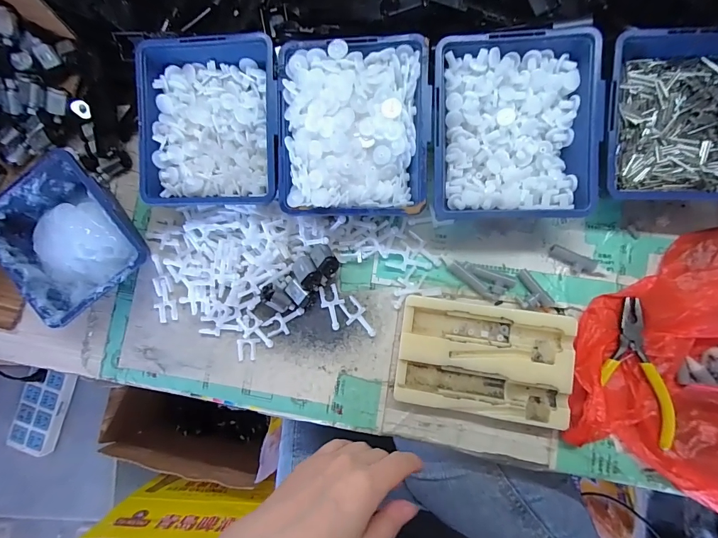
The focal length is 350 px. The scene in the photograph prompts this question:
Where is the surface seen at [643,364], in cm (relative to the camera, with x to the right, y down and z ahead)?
(23.1, 7.8, 28.6)

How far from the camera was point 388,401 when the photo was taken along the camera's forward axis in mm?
314

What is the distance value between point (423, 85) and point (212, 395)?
329 millimetres

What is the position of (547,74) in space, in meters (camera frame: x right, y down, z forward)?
(0.149, -0.153, 0.278)

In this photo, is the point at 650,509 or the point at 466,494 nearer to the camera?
the point at 466,494

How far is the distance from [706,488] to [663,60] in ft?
1.073

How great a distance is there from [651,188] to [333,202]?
0.821ft

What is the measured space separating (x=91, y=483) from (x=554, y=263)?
95.7 centimetres

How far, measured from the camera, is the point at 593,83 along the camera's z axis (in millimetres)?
265

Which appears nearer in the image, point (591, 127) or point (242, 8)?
point (591, 127)

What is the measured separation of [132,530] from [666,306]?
845 millimetres

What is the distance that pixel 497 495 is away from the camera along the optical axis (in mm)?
325

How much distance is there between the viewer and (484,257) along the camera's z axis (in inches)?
12.45

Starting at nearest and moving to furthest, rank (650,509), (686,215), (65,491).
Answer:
(686,215)
(650,509)
(65,491)

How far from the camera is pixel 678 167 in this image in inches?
10.80

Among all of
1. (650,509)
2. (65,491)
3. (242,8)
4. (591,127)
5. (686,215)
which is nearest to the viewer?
(591,127)

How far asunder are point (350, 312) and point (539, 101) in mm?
235

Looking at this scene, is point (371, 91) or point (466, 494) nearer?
point (371, 91)

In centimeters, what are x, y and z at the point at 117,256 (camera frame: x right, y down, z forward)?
(-22.6, -1.1, 32.9)

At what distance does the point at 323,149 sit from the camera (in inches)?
11.17

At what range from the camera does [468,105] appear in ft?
0.926

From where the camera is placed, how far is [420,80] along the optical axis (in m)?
0.278

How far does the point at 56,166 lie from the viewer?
31.8cm
